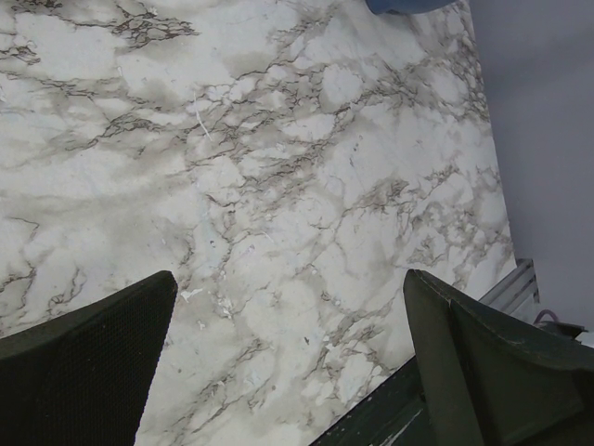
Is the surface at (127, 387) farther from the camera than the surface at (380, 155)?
no

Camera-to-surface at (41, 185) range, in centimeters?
Depth: 25.0 cm.

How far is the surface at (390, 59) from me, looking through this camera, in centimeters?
I'd estimate 51.1 cm.

